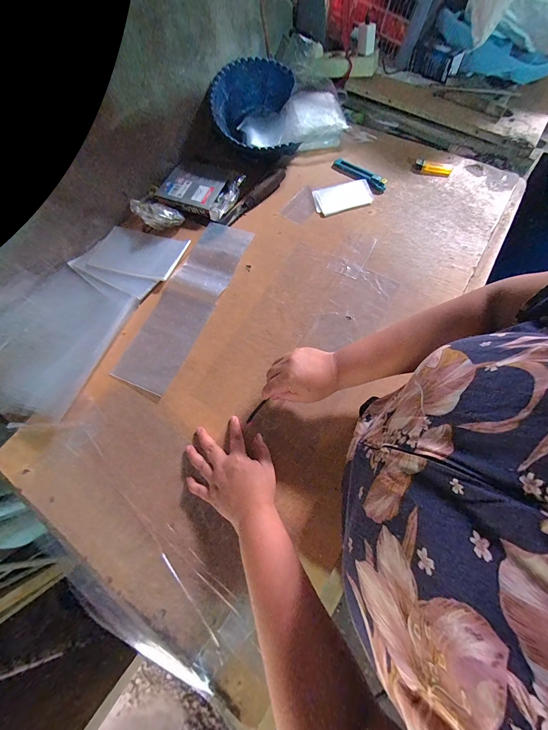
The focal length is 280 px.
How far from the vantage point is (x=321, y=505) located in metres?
0.42

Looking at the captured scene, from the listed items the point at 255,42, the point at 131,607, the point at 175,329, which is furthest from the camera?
the point at 255,42

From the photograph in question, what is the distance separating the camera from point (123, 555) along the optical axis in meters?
0.42

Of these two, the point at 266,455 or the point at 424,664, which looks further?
the point at 266,455

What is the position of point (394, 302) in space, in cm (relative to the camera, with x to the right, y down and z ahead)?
(22.4, -12.0, 50.6)

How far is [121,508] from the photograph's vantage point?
1.447 feet

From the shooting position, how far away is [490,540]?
6.64 inches

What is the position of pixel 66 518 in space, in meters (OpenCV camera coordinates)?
(-0.294, 0.213, 0.443)

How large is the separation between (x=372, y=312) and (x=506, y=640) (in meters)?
0.43

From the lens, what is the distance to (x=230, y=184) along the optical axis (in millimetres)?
601

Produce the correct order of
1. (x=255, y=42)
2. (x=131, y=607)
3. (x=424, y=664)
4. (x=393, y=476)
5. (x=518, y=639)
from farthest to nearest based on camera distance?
(x=255, y=42) > (x=131, y=607) > (x=393, y=476) > (x=424, y=664) > (x=518, y=639)

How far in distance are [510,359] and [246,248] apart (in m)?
0.49

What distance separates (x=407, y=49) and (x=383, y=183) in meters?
0.38

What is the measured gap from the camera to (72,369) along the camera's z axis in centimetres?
50.6

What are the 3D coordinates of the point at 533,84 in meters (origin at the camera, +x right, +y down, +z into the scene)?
(0.661, -0.716, 0.626)

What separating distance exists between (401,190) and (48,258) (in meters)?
0.75

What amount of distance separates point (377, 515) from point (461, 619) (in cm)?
6.8

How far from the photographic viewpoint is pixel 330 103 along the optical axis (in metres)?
0.62

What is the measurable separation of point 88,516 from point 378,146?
95.0cm

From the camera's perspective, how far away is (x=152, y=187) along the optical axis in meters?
0.61

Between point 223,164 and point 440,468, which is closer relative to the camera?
point 440,468

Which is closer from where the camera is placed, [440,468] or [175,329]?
[440,468]

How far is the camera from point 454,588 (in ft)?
0.55
